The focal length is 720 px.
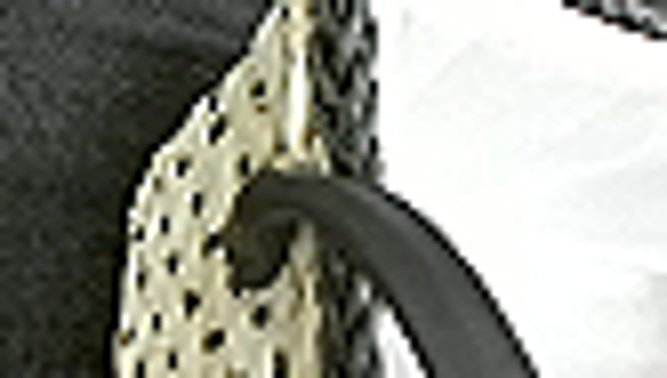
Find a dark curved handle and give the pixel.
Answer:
(462, 341)

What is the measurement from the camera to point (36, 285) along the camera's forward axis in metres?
0.29

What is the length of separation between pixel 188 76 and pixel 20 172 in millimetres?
92

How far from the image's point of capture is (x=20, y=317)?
0.932 ft

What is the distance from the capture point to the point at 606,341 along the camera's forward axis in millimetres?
399

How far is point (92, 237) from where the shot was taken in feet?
1.00

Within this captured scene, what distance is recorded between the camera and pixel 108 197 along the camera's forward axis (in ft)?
1.03

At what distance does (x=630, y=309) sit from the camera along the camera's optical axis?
412mm

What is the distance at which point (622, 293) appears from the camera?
16.22 inches

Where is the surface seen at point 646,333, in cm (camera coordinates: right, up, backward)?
(17.8, -8.3, -41.2)

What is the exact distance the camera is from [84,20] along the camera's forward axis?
328 millimetres

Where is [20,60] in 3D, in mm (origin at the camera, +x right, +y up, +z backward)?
(-135, 56, -309)
